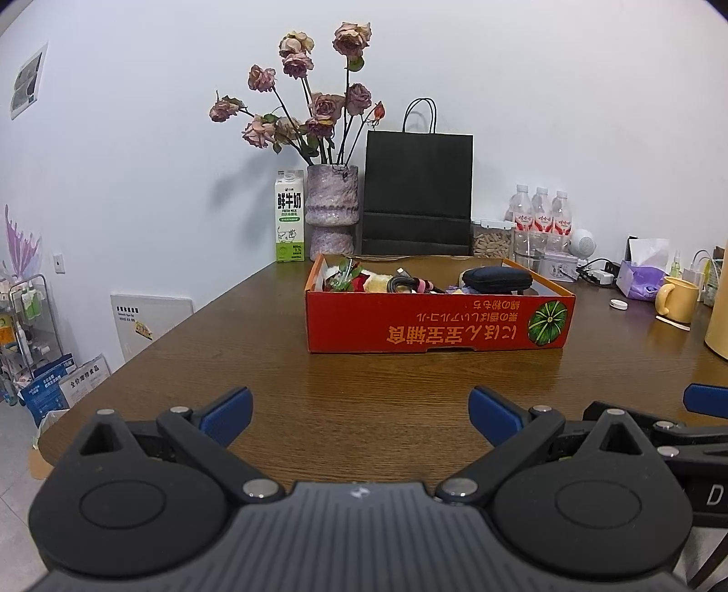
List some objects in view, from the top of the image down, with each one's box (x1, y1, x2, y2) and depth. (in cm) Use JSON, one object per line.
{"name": "dried pink rose", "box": [333, 22, 372, 57], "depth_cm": 48.9}
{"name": "dried pink rose", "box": [279, 31, 314, 58], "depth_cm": 56.2}
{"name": "dried pink rose", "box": [283, 52, 313, 79], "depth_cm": 55.1}
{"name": "dried pink rose", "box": [248, 65, 275, 92], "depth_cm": 61.6}
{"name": "dried pink rose", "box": [346, 83, 372, 116], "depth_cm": 63.7}
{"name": "dried pink rose", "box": [309, 92, 345, 125], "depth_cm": 62.5}
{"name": "dried pink rose", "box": [209, 95, 246, 122], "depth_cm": 64.8}
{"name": "dried pink rose", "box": [243, 115, 275, 148], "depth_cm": 63.8}
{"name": "dried pink rose", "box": [306, 117, 334, 138], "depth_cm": 65.3}
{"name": "dried pink rose", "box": [274, 117, 302, 144], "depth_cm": 75.1}
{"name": "black paper bag", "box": [362, 130, 473, 255], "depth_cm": 75.5}
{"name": "marble flower vase", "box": [305, 164, 359, 260], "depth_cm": 77.4}
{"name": "green white milk carton", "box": [275, 170, 305, 261], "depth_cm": 80.1}
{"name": "clear plastic bottle", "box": [509, 184, 533, 255], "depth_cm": 80.4}
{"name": "clear plastic bottle", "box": [531, 187, 553, 233], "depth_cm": 79.4}
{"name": "clear plastic bottle", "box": [550, 191, 572, 250], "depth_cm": 78.9}
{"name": "clear plastic food jar", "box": [471, 219, 516, 259], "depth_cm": 76.7}
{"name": "red cardboard box", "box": [305, 255, 576, 353], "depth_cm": 36.2}
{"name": "purple tissue pack", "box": [616, 260, 666, 301], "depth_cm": 60.7}

